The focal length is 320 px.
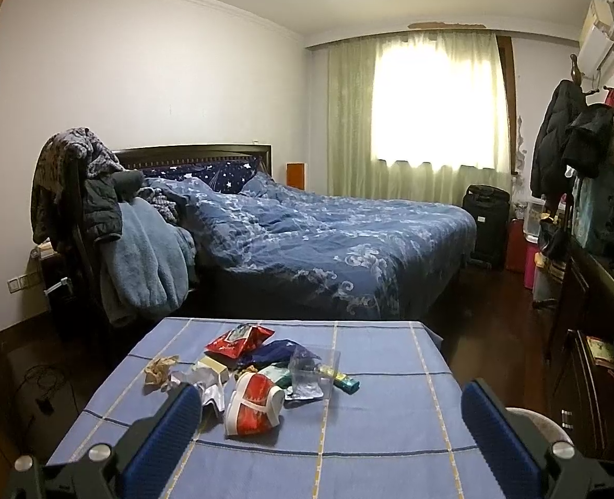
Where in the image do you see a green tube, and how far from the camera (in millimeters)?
(348, 384), 432 millimeters

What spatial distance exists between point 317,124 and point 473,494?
13.014 feet

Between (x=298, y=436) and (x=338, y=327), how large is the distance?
0.983ft

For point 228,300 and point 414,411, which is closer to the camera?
point 414,411

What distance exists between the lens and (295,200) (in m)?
2.566

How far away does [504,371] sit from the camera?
1184 millimetres

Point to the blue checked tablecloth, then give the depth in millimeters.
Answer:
[374,467], 289 millimeters

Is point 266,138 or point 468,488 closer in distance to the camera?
point 468,488

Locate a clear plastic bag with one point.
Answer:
[314, 371]

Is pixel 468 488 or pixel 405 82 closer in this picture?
pixel 468 488

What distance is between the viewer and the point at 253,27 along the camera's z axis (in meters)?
2.862

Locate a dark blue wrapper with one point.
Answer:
[278, 351]

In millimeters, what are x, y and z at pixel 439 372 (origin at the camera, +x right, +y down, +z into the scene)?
(214, 196, 461)

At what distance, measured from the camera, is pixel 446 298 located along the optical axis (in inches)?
79.22

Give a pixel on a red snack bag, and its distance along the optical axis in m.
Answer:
(239, 339), 0.533 m

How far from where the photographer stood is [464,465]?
27.2 centimetres

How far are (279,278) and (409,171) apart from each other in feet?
9.199

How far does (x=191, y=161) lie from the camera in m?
2.540

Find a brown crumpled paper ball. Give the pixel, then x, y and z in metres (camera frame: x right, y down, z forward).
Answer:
(160, 371), at (-0.234, 0.182, 0.439)

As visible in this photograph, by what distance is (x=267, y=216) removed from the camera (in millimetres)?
1251

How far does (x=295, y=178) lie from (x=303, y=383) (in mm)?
3298

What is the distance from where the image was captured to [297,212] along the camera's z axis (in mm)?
1430

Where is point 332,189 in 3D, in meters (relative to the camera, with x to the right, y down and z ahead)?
(0.304, -0.724, 3.840)
